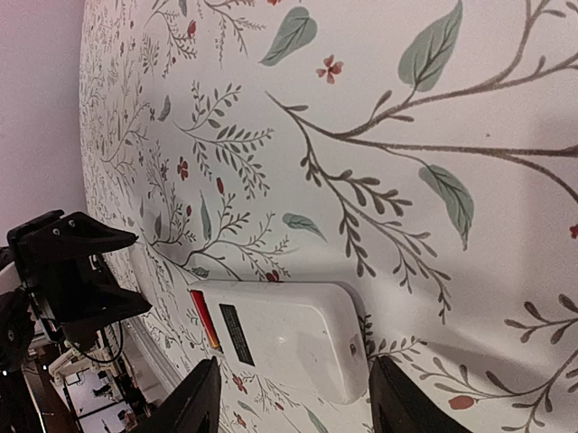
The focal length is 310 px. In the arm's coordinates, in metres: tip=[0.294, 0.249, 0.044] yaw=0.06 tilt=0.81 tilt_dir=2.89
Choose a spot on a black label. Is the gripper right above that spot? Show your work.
Black label: pixel (229, 311)
Going straight down, the gripper lands at: (332, 347)
Offset right in the picture ≈ -0.068 m
Offset up in the picture ≈ -0.011 m (as if seen from straight overhead; perspective puts the point's pixel above the landing spot)
Picture right, in the arm's axes = (cos(yaw), sin(yaw)) = (cos(0.06), sin(0.06)) = (0.998, 0.060)
Picture up, in the arm's axes = (-sin(yaw), cos(yaw)) = (-0.060, 0.998)
Move = offset right × picture right + offset up × picture up = -0.068 × (0.998, 0.060) + (-0.011) × (-0.060, 0.998) = (-0.067, -0.015) m
Target = tip + move = (0.294, 0.249) + (-0.067, -0.015) = (0.227, 0.234) m
Length of the move = √((-0.067)² + (-0.015)²) = 0.069 m
Lined up (within 0.02 m)? 0.069 ≥ 0.02, so no
